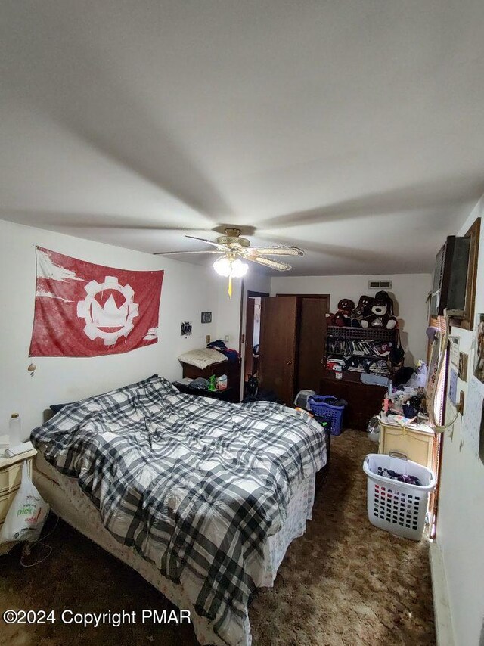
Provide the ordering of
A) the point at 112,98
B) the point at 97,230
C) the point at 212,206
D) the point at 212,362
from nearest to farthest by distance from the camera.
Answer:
the point at 112,98
the point at 212,206
the point at 97,230
the point at 212,362

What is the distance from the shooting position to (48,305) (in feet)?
7.97

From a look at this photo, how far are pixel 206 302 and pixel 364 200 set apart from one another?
3.10 meters

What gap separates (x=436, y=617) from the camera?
150 centimetres

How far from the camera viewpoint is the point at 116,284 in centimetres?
297

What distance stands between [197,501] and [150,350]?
7.12 ft

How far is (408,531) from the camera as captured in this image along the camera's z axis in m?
2.16

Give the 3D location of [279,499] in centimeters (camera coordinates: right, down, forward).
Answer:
(23, 107, 171)

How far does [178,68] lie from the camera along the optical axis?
0.71 meters

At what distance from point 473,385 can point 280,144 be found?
4.41 feet

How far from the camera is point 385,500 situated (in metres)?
2.23

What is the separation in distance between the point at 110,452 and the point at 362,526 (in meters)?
2.05

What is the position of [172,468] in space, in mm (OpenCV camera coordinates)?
(-464, 966, 1883)

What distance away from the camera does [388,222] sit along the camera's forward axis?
72.1 inches

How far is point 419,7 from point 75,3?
662 mm

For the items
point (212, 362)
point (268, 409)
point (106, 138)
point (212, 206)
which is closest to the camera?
point (106, 138)

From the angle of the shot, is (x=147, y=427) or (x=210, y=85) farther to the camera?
(x=147, y=427)

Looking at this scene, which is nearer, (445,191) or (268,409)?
(445,191)

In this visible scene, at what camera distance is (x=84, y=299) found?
2697 millimetres

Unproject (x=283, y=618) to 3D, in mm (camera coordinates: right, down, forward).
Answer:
(233, 1637, 1572)

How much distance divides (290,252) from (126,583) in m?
2.37

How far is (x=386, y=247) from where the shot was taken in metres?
2.58
